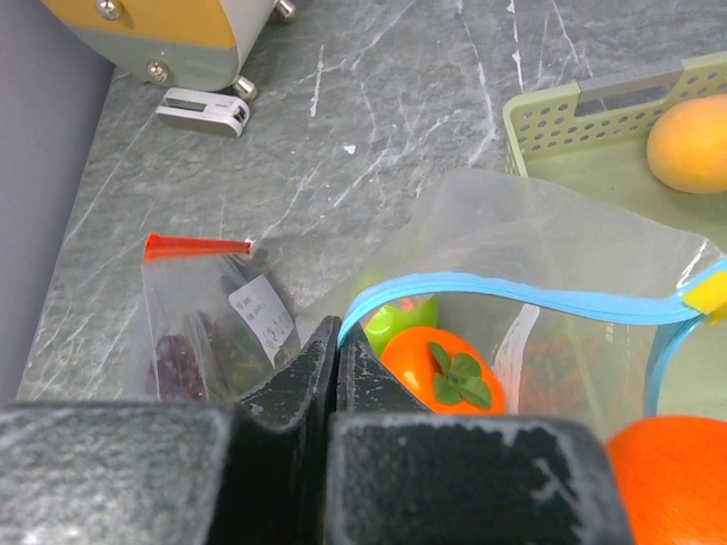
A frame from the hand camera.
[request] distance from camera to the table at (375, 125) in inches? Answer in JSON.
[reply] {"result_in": 18.8}
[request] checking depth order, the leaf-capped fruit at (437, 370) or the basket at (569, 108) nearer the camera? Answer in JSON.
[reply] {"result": "leaf-capped fruit"}
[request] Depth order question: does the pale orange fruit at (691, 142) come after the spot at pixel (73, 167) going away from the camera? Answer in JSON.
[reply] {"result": false}
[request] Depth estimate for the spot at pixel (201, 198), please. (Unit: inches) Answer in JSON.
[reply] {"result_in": 19.0}
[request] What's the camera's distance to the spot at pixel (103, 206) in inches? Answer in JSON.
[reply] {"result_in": 19.8}
